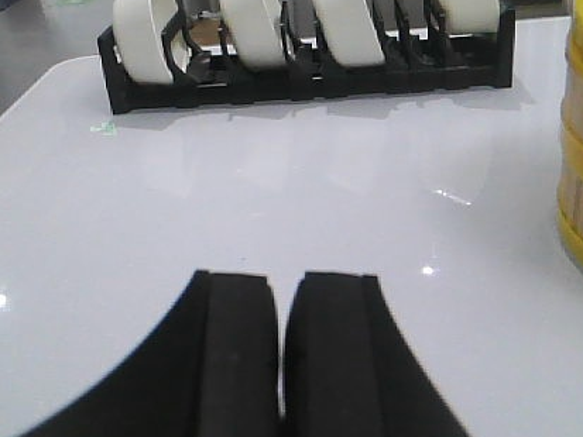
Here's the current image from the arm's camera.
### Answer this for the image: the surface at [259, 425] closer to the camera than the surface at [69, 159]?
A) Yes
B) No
A) Yes

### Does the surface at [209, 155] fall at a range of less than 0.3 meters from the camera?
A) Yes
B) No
B) No

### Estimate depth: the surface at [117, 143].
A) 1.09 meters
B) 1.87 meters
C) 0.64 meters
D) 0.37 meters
C) 0.64 meters

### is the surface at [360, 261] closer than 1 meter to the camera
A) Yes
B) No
A) Yes

